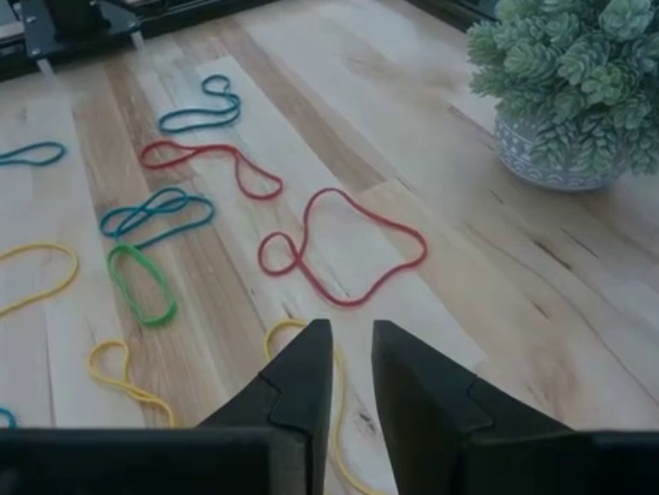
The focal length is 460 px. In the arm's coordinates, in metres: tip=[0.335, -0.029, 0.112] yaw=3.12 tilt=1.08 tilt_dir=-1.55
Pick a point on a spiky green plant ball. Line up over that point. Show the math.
Spiky green plant ball: at (628, 71)
Going straight down, the gripper lands at: (355, 488)
Gap right in the image ≈ 0.145 m
Gap up in the image ≈ 0.157 m
Image right, in the arm's axes = (cos(yaw), sin(yaw)) = (cos(3.12), sin(3.12)) = (-1.000, 0.022)
Image up, in the arm's axes = (-sin(yaw), cos(yaw)) = (-0.022, -1.000)
Move = gap right × image right + gap up × image up = 0.145 × (-1.000, 0.022) + 0.157 × (-0.022, -1.000) = (-0.148, -0.154) m
New position = tip + move = (0.335, -0.029) + (-0.148, -0.154) = (0.187, -0.183) m
Length of the move = √((-0.148)² + (-0.154)²) = 0.214 m
Lined up already (within 0.02 m)? 0.214 ≥ 0.02, so no
